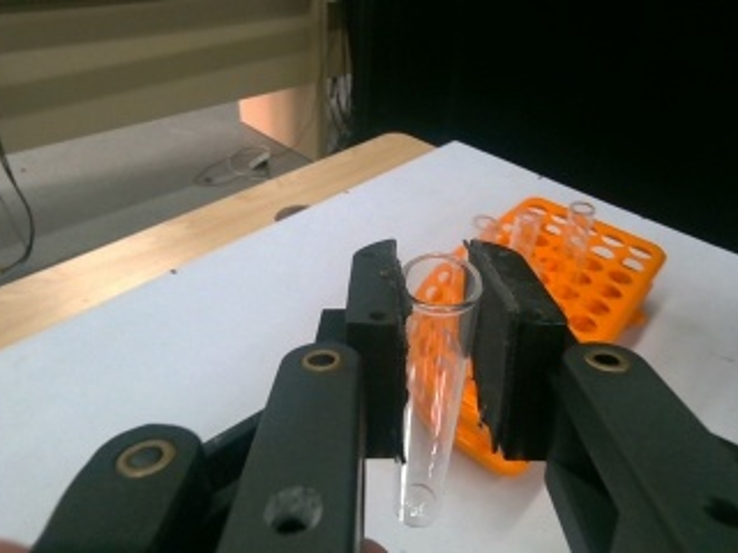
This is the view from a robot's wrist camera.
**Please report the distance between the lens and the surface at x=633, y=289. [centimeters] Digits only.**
34.8

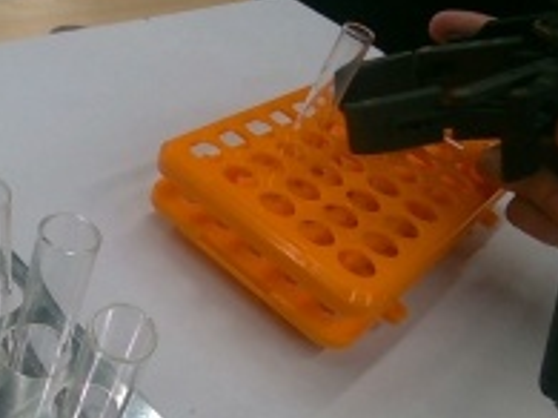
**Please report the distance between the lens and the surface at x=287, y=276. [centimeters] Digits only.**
28.9

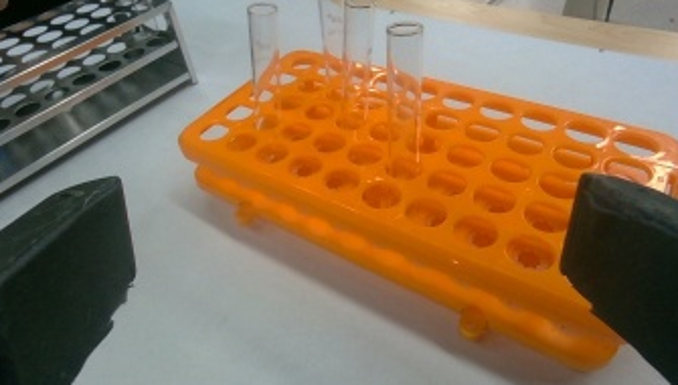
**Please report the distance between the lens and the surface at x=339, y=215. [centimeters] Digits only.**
20.5

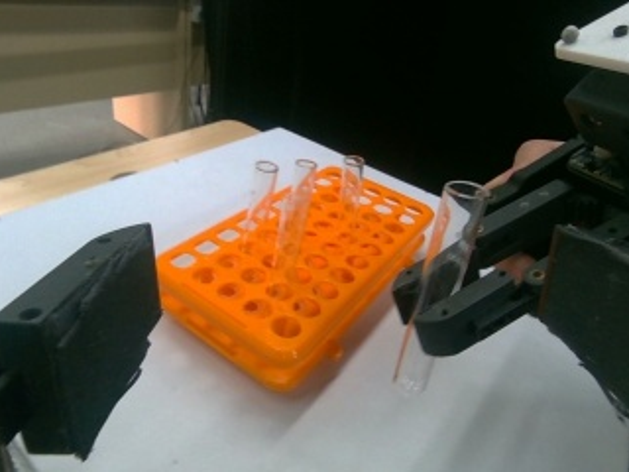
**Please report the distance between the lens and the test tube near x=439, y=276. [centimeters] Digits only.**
16.6

